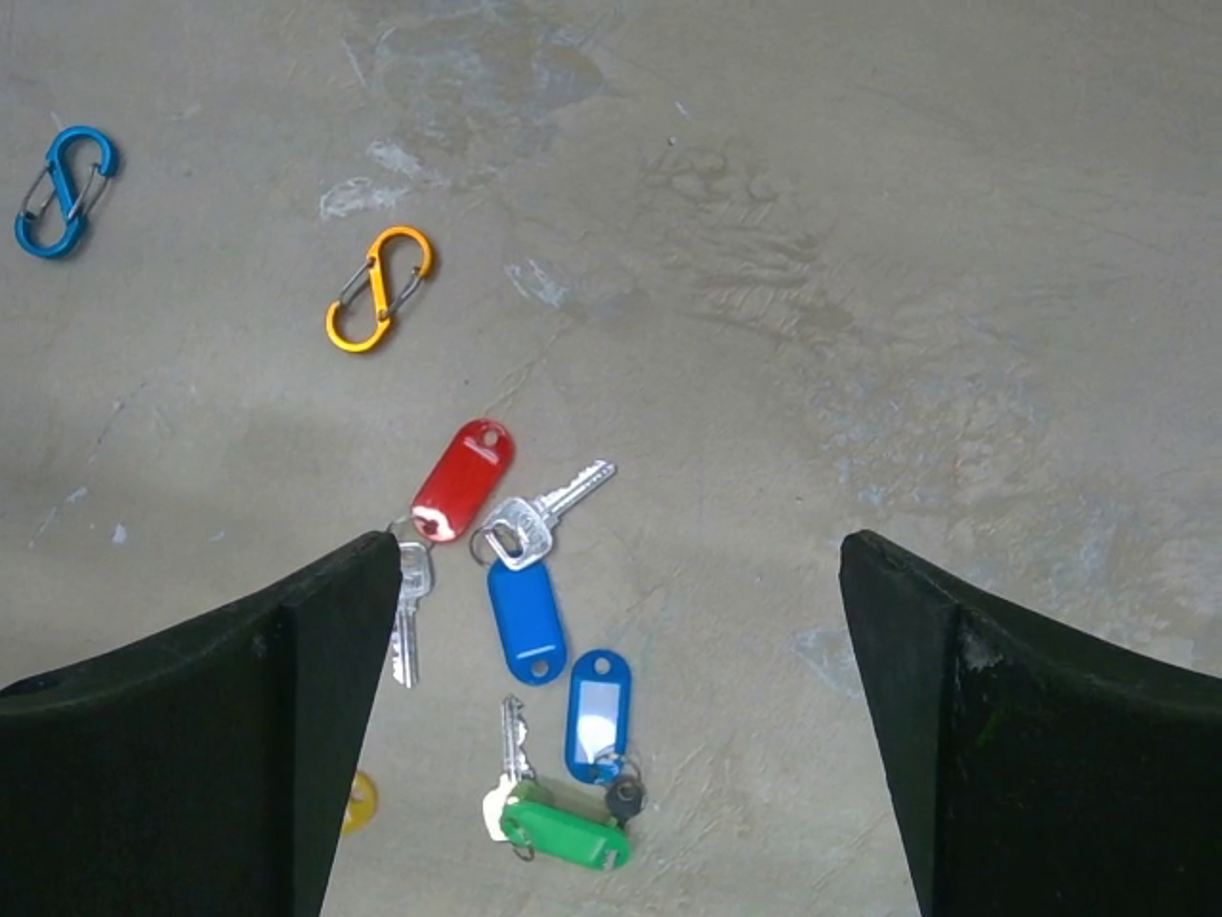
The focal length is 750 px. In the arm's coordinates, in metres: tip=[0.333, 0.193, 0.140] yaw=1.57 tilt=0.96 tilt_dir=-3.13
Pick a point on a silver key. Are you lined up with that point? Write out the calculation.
Silver key: at (405, 667)
Going straight down, the gripper lands at: (629, 533)
Gap right in the picture ≈ -0.083 m
Gap up in the picture ≈ -0.049 m
Picture right, in the arm's axes = (cos(yaw), sin(yaw)) = (cos(1.57), sin(1.57)) = (0.001, 1.000)
Picture up, in the arm's axes = (-sin(yaw), cos(yaw)) = (-1.000, 0.001)
Move = gap right × picture right + gap up × picture up = -0.083 × (0.001, 1.000) + (-0.049) × (-1.000, 0.001) = (0.049, -0.083) m
Target = tip + move = (0.333, 0.193) + (0.049, -0.083) = (0.382, 0.110) m
Distance to move = √(0.049² + (-0.083)²) = 0.096 m
Lined up (within 0.02 m)? 0.096 ≥ 0.02, so no
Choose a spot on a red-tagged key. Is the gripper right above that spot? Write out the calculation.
Red-tagged key: at (478, 457)
Going straight down, the gripper lands at: (629, 533)
Gap right in the picture ≈ -0.054 m
Gap up in the picture ≈ 0.028 m
Picture right, in the arm's axes = (cos(yaw), sin(yaw)) = (cos(1.57), sin(1.57)) = (0.001, 1.000)
Picture up, in the arm's axes = (-sin(yaw), cos(yaw)) = (-1.000, 0.001)
Move = gap right × picture right + gap up × picture up = -0.054 × (0.001, 1.000) + 0.028 × (-1.000, 0.001) = (-0.028, -0.054) m
Target = tip + move = (0.333, 0.193) + (-0.028, -0.054) = (0.305, 0.139) m
Distance to move = √((-0.028)² + (-0.054)²) = 0.061 m
Lined up (within 0.02 m)? 0.061 ≥ 0.02, so no
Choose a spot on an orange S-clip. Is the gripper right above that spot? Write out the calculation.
Orange S-clip: at (371, 276)
Going straight down, the gripper lands at: (629, 533)
Gap right in the picture ≈ -0.093 m
Gap up in the picture ≈ 0.095 m
Picture right, in the arm's axes = (cos(yaw), sin(yaw)) = (cos(1.57), sin(1.57)) = (0.001, 1.000)
Picture up, in the arm's axes = (-sin(yaw), cos(yaw)) = (-1.000, 0.001)
Move = gap right × picture right + gap up × picture up = -0.093 × (0.001, 1.000) + 0.095 × (-1.000, 0.001) = (-0.095, -0.093) m
Target = tip + move = (0.333, 0.193) + (-0.095, -0.093) = (0.238, 0.100) m
Distance to move = √((-0.095)² + (-0.093)²) = 0.133 m
Lined up (within 0.02 m)? 0.133 ≥ 0.02, so no
